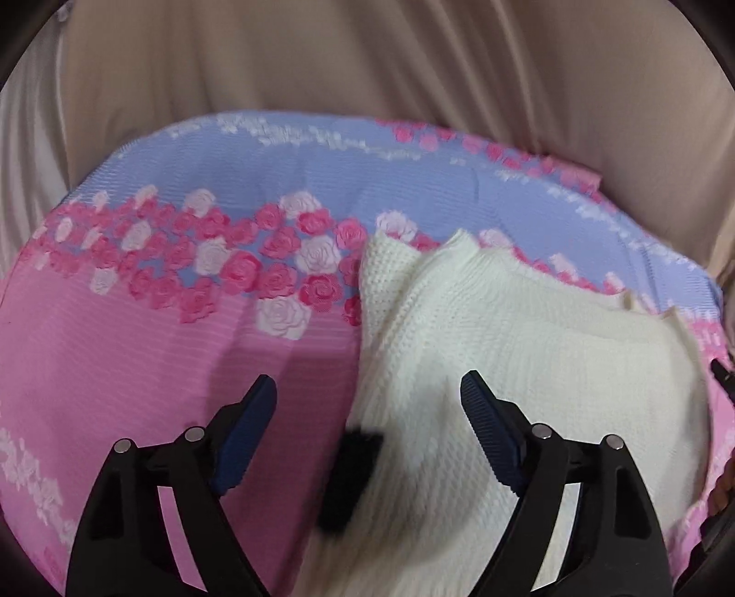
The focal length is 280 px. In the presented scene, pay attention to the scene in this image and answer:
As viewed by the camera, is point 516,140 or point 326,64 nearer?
point 326,64

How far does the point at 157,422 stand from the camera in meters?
0.13

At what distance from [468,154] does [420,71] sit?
15.2 centimetres

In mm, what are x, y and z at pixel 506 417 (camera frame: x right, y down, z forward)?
(46, 39, 79)

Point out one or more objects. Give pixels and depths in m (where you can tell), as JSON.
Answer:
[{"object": "cream knitted sweater", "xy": [528, 368]}, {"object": "pink-and-blue rose-print bedspread", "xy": [138, 345], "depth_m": 0.153}]

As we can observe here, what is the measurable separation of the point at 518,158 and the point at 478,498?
0.49 meters

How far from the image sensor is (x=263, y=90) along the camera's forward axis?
338 millimetres

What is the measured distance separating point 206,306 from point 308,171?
0.17 m

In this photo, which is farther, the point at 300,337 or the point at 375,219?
the point at 375,219

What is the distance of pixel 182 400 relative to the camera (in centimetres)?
13.9

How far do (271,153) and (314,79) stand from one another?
189 mm

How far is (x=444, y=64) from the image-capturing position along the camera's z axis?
291 millimetres

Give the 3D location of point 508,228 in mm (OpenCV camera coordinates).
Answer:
(151, -76, 268)

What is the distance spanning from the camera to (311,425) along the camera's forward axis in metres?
0.14

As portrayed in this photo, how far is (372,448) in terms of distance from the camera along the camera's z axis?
10.8 cm

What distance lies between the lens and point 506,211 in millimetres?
280

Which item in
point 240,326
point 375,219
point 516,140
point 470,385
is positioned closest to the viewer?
point 470,385

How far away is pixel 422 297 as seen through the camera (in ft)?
0.50
